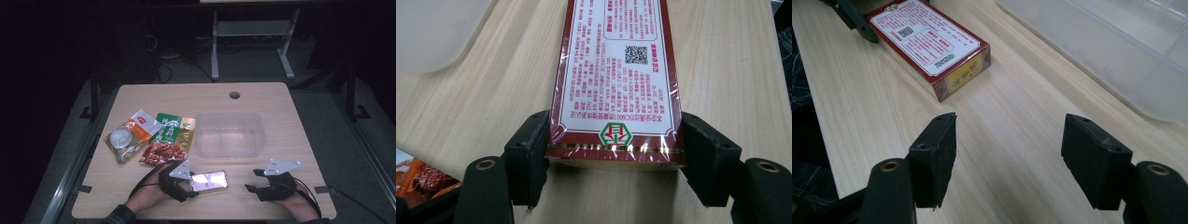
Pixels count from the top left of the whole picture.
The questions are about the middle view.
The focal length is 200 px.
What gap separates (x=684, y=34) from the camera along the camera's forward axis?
13.9 cm

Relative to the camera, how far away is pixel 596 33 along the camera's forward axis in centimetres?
9.4

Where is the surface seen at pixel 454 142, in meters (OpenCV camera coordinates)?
(-0.075, 0.017, 0.108)

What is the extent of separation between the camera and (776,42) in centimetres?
13.6

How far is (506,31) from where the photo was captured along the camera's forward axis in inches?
5.55

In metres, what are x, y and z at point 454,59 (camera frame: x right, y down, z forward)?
(-0.089, -0.034, 0.129)

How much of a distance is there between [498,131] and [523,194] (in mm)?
55

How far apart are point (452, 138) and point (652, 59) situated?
0.364ft

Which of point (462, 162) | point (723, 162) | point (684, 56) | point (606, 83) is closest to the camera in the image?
point (723, 162)

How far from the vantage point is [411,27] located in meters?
0.14

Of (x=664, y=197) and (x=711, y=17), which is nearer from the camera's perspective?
(x=664, y=197)

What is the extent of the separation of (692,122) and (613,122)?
0.03m

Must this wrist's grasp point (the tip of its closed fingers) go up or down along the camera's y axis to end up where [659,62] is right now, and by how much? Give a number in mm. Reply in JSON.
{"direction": "up", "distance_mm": 27}

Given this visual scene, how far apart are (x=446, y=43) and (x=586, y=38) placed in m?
0.11

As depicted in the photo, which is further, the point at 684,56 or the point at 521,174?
the point at 684,56

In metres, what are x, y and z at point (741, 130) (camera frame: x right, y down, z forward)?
(0.082, 0.010, 0.111)

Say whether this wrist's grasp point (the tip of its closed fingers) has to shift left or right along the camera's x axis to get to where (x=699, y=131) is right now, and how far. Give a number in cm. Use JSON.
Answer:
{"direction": "right", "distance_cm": 2.6}

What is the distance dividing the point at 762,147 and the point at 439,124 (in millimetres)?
177

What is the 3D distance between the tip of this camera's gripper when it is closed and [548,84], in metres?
0.05

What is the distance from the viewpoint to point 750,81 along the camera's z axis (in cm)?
12.4

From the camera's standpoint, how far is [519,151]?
0.06 m

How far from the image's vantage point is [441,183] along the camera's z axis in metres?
0.09

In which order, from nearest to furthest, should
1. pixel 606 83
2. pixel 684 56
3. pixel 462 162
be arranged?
1. pixel 606 83
2. pixel 462 162
3. pixel 684 56

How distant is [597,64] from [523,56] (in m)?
0.07

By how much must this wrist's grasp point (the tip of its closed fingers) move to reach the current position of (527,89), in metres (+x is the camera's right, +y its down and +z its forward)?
(-0.050, -0.020, 0.009)

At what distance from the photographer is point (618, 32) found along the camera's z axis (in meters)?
0.09

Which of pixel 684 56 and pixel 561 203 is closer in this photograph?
pixel 561 203
